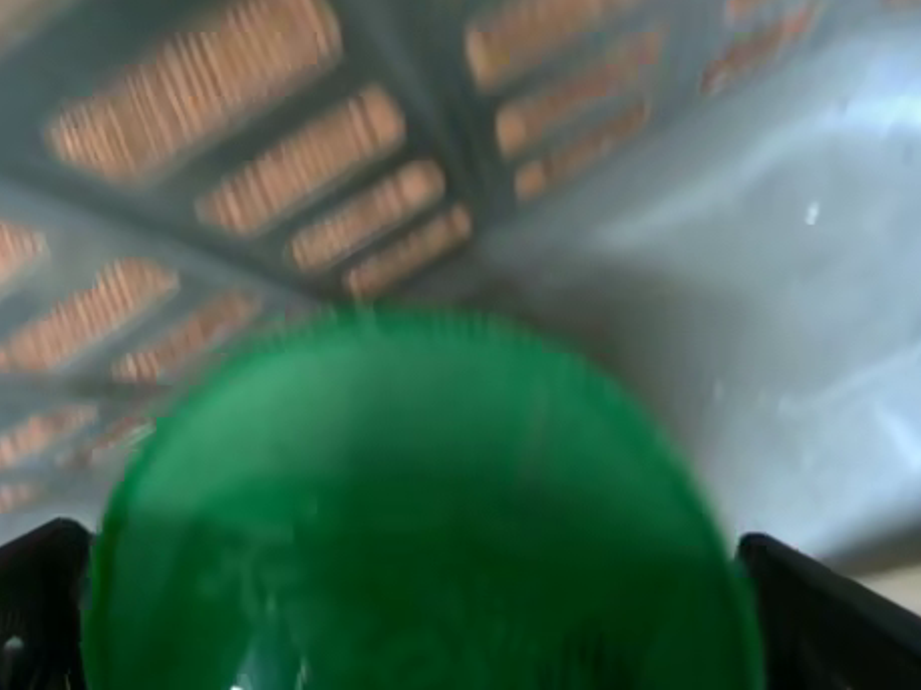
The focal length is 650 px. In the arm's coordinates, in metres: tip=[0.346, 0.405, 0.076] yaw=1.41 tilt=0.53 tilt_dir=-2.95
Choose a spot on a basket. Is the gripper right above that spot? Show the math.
Basket: pixel (173, 107)
Where the gripper would land: (409, 561)
Offset right in the image ≈ -0.014 m
Offset up in the image ≈ 0.053 m
Image right, in the arm's axes = (cos(yaw), sin(yaw)) = (cos(1.41), sin(1.41)) = (0.160, 0.987)
Image up, in the arm's axes = (-sin(yaw), cos(yaw)) = (-0.987, 0.160)
Move = offset right × image right + offset up × image up = -0.014 × (0.160, 0.987) + 0.053 × (-0.987, 0.160) = (-0.055, -0.005) m
New position = tip + move = (0.346, 0.405) + (-0.055, -0.005) = (0.291, 0.400) m
Distance to move = √((-0.055)² + (-0.005)²) = 0.055 m
Lined up (within 0.02 m)? 0.055 ≥ 0.02, so no
